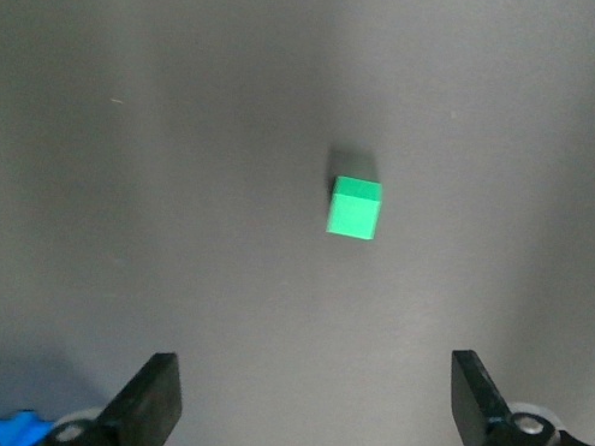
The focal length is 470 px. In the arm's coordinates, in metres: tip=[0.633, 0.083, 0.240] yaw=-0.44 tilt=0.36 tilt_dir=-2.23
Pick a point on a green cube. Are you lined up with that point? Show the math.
Green cube: pixel (352, 208)
Spot straight below the gripper: (357, 155)
Offset right in the picture ≈ -0.002 m
Offset up in the picture ≈ -0.034 m
Picture right, in the arm's axes = (cos(yaw), sin(yaw)) = (cos(-0.44), sin(-0.44)) = (0.905, -0.426)
Picture up, in the arm's axes = (-sin(yaw), cos(yaw)) = (0.426, 0.905)
Move = offset right * picture right + offset up * picture up = -0.002 * (0.905, -0.426) + (-0.034) * (0.426, 0.905) = (-0.016, -0.030) m
Target = tip + move = (0.633, 0.083) + (-0.016, -0.030) = (0.617, 0.053) m
Distance to move = sqrt((-0.016)^2 + (-0.030)^2) = 0.034 m
Lined up (within 0.02 m)? 0.034 >= 0.02, so no
